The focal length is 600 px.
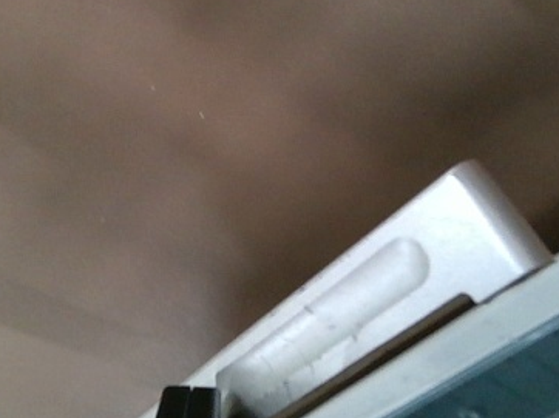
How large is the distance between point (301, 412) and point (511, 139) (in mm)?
151

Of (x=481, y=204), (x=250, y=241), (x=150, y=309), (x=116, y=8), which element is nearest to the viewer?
(x=481, y=204)

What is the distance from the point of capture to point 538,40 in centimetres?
22.5

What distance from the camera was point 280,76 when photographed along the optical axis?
0.227 metres

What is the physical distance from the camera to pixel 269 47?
21.9cm

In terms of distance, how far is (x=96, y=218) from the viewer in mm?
266

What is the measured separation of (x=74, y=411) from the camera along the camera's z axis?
0.363 meters

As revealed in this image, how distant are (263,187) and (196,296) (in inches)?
3.04

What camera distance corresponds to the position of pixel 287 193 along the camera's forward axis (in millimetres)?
264

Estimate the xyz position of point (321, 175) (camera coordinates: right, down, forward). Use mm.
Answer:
(18, -15, 258)

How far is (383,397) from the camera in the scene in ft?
0.485

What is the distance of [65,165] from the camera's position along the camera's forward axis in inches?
9.73

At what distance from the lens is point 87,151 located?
0.244 metres

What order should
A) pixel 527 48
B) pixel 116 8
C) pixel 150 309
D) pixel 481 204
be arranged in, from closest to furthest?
pixel 481 204 < pixel 116 8 < pixel 527 48 < pixel 150 309

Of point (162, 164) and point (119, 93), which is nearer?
point (119, 93)

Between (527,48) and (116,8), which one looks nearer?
(116,8)

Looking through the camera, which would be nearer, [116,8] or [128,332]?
[116,8]

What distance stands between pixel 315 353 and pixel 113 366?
209mm

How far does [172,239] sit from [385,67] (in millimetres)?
123

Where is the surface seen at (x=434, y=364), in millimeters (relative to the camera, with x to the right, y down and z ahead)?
(37, 37, 144)

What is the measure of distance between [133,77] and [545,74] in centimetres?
15.8

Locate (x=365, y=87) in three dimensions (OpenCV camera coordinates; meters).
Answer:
(0.033, -0.047, 0.233)

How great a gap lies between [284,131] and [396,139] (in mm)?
46
